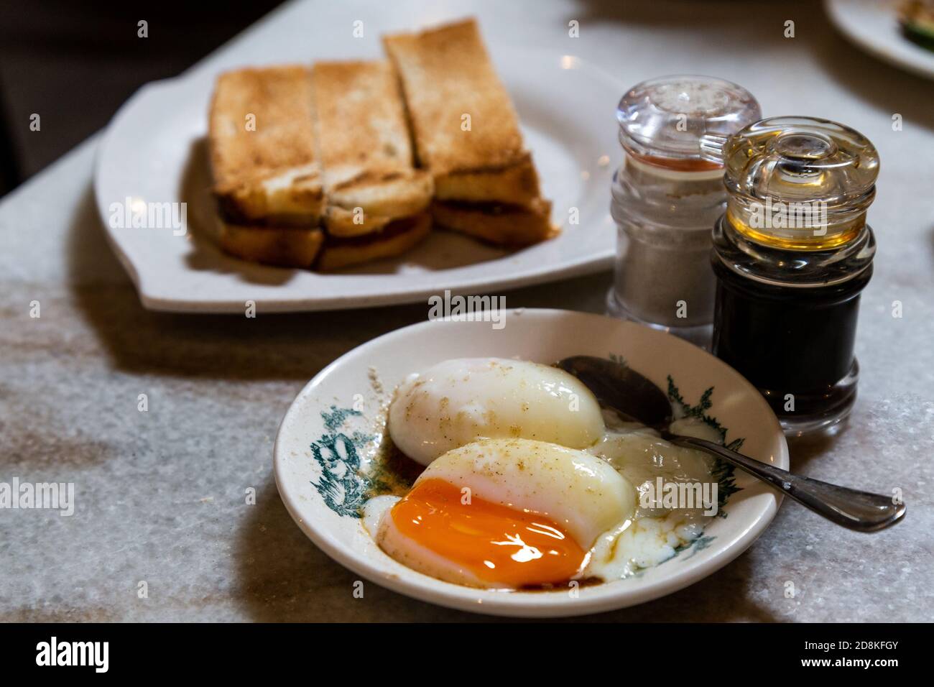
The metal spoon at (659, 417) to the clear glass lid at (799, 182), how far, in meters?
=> 0.086
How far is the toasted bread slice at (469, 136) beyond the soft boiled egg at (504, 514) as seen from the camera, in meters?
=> 0.208
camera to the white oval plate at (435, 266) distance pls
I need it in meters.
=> 0.585
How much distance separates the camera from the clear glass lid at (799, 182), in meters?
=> 0.441
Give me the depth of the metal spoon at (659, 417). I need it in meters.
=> 0.466
